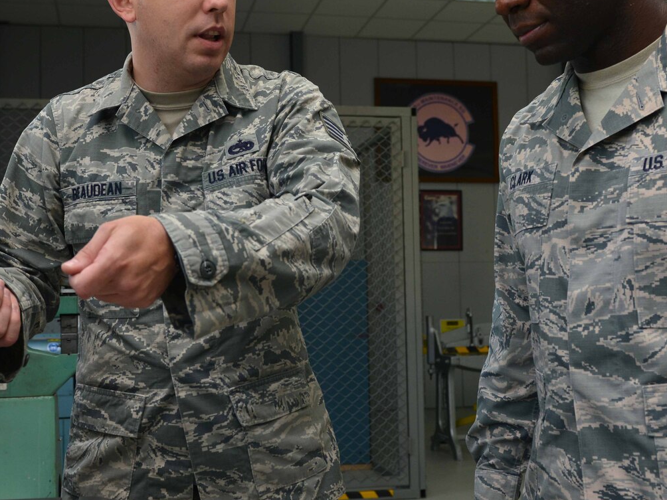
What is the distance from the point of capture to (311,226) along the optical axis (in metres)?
0.96

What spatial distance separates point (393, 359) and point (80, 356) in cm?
353

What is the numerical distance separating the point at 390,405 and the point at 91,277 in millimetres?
4259

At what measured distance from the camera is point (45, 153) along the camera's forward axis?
1382 millimetres

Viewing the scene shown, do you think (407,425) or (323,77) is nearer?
(407,425)

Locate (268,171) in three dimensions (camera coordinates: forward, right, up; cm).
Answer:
(130, -10, 12)

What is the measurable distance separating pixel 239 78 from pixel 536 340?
631mm

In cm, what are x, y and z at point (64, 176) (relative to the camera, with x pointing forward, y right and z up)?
(138, -44, 12)

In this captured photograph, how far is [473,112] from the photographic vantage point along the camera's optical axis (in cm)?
816

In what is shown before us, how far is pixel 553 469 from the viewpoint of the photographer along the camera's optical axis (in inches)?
46.6

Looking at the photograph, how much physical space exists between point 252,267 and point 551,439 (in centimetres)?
57

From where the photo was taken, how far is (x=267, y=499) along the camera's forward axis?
1.24m

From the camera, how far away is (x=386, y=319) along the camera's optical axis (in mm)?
4902

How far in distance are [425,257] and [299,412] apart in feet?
22.3

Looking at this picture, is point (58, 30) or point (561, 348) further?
point (58, 30)

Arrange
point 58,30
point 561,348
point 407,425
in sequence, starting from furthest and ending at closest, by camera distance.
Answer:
point 58,30
point 407,425
point 561,348

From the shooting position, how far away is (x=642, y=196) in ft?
3.59

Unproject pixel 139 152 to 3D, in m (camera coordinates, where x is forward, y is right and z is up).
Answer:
(1.36, -0.31, 0.16)

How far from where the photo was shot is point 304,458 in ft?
4.18

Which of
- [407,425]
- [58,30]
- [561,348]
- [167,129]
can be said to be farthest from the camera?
[58,30]

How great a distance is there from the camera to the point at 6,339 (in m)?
1.07

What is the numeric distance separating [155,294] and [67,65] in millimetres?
6854
